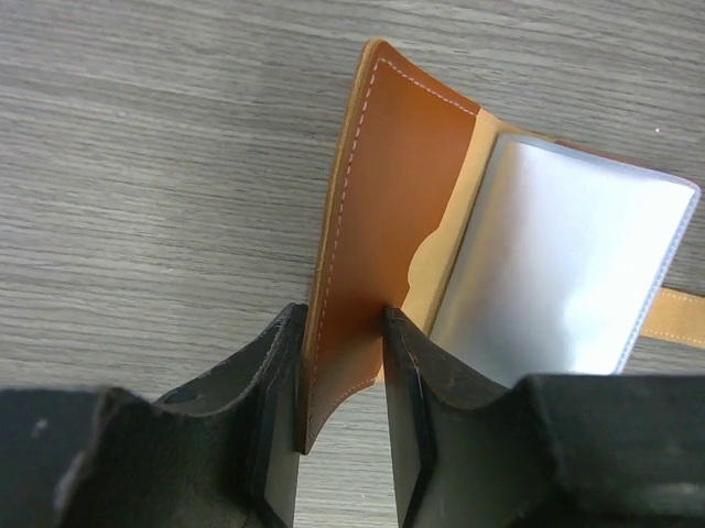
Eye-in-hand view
The distance between the lens and point <191, 322> is 16 cm.
The depth at point <253, 106> is 15 cm.
From where the picture was taken, point <593, 168> is about 14 cm away.
The nearer to the camera, of point <418, 382> and point <212, 134>, is point <418, 382>.
Point <606, 29> has a depth from the camera of 15 cm.
Looking through the camera, point <455, 267> is about 16 cm away.
The 3D distance between point <191, 322> and point <253, 106> comes to 8 cm.
In the real scene, point <455, 267> and point <418, 382> are separated by 9 cm, point to point.
